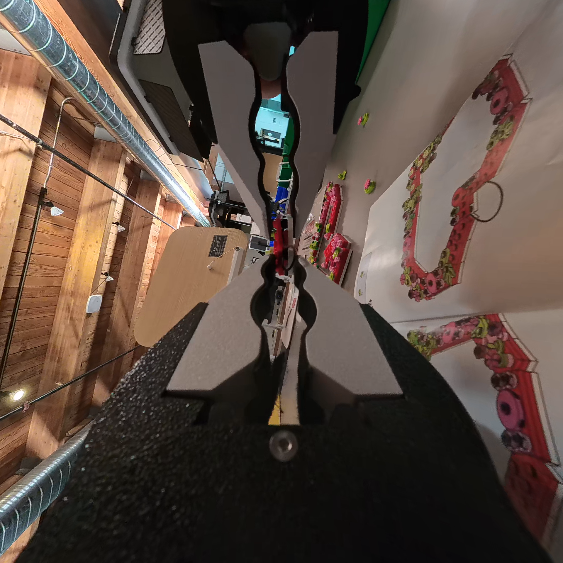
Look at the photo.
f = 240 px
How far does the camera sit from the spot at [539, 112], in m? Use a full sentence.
In camera coordinates, the spot at [539, 112] has a depth of 0.094 m.

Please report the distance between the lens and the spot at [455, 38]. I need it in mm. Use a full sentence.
The camera sees the spot at [455, 38] at a depth of 160 mm.

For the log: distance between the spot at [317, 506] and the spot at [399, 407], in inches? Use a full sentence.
The spot at [399, 407] lies at a distance from the spot at [317, 506] of about 1.2 in.

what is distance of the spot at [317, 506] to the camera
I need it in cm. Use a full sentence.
From where the picture was taken, the spot at [317, 506] is about 4.2 cm away.

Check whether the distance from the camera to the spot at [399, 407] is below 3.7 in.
yes

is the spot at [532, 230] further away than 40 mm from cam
yes

